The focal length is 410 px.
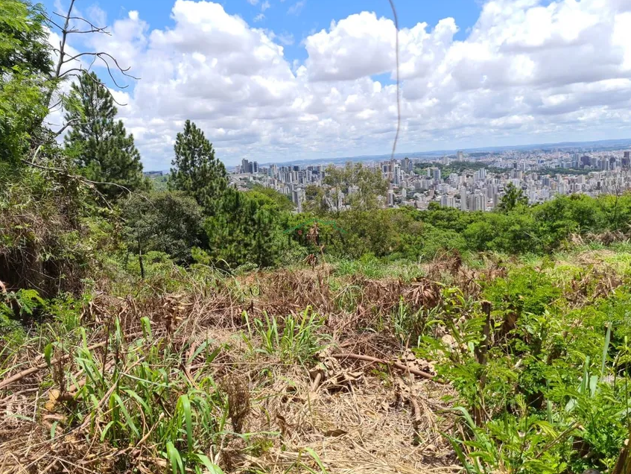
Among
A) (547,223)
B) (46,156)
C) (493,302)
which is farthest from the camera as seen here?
(547,223)

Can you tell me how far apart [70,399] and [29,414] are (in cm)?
29

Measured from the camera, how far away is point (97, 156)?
21.0 m

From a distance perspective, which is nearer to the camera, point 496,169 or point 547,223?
point 547,223

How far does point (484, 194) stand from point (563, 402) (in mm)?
31262

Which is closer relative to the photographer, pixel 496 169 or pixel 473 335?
pixel 473 335

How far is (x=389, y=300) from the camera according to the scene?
111 inches

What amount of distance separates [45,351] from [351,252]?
16007 millimetres

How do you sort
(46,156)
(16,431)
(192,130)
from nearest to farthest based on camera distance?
1. (16,431)
2. (46,156)
3. (192,130)

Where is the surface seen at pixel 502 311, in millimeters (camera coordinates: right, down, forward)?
(808, 320, 1770)

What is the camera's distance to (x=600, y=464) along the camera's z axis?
3.79 ft

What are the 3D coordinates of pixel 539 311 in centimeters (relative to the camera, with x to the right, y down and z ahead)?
(105, 35, 192)

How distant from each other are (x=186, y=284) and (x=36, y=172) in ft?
7.72

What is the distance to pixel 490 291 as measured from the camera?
75.0 inches

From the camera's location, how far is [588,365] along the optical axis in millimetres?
1370

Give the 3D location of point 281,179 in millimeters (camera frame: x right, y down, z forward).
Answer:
(-3579, -6090, 43657)

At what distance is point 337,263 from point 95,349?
353 cm

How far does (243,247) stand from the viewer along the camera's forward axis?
1511 cm

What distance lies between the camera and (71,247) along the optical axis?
3938mm

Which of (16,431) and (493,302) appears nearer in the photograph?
(16,431)

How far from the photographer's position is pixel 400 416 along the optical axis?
186cm

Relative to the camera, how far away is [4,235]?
125 inches

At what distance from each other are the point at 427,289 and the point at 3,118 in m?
3.57
